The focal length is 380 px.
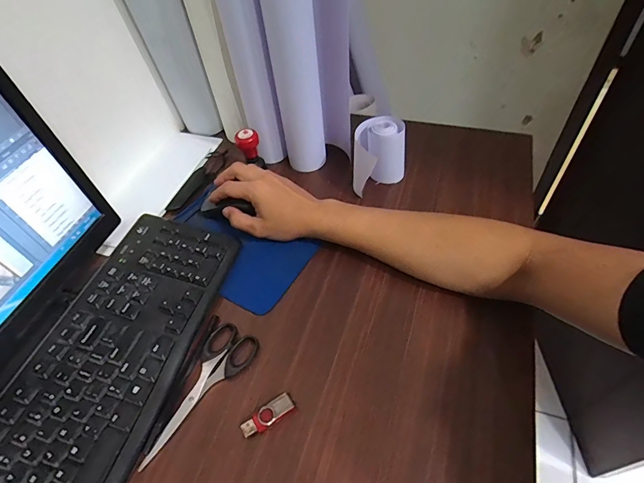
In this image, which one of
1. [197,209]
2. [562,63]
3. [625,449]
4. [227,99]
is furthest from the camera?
[625,449]

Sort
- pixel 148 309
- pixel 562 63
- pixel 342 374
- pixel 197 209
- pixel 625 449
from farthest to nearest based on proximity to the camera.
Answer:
pixel 625 449 → pixel 562 63 → pixel 197 209 → pixel 148 309 → pixel 342 374

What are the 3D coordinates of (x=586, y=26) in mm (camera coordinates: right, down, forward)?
(387, -314, 554)

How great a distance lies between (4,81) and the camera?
0.318 metres

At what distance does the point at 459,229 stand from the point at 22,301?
0.446m

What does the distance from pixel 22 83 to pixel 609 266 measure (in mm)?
681

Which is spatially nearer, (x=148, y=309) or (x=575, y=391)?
(x=148, y=309)

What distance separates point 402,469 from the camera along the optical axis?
342 mm

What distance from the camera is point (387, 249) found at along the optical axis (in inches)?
17.50

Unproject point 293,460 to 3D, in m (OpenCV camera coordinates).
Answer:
(-0.027, 0.202, 0.349)

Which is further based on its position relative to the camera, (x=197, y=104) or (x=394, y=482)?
(x=197, y=104)

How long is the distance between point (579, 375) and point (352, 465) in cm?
98.4

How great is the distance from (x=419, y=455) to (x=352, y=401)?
2.95 inches

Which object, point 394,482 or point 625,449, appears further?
point 625,449

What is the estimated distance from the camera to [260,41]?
477 millimetres

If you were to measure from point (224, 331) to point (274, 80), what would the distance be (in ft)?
1.093

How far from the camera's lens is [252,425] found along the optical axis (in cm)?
36.0

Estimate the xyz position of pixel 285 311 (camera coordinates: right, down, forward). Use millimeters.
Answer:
(-43, 82, 446)

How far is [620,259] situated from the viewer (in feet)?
1.059

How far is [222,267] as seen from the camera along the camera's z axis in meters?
0.473

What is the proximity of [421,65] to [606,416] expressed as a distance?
1.110m

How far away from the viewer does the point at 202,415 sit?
1.223ft

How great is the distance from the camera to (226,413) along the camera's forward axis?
1.217 feet
